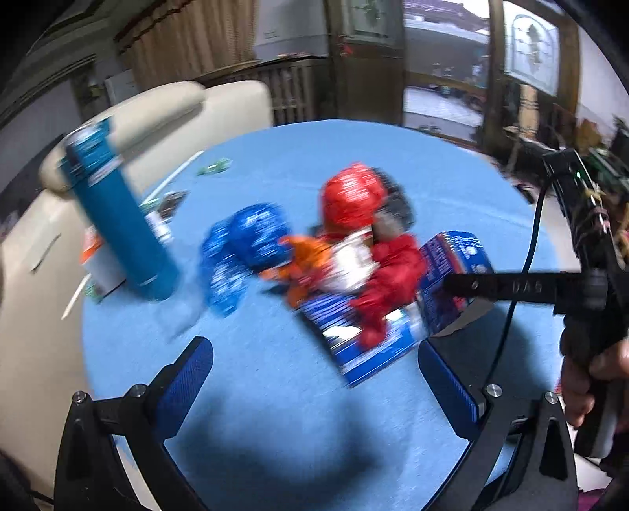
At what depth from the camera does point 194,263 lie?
0.313m

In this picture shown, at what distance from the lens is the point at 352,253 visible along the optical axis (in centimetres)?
20.6

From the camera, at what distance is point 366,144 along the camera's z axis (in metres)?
0.511

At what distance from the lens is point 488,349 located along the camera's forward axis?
0.182 metres

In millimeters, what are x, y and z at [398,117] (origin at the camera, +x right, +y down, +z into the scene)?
(884, -1578, 2026)

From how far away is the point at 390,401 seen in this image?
0.173m

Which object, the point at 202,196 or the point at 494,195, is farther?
the point at 202,196

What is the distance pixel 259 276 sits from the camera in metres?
0.281

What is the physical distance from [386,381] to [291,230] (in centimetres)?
22.6

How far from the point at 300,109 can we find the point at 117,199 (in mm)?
2166

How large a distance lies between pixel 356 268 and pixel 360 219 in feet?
0.176

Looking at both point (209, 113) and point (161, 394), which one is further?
point (209, 113)

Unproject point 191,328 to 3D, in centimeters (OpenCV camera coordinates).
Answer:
(-13.9, 6.6, 24.4)

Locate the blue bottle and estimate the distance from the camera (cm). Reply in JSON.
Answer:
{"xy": [118, 220], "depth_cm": 19.8}

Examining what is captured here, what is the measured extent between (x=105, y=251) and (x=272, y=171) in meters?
0.354

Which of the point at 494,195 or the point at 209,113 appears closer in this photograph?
the point at 494,195

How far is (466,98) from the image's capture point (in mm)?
1738

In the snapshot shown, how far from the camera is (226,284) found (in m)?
0.261
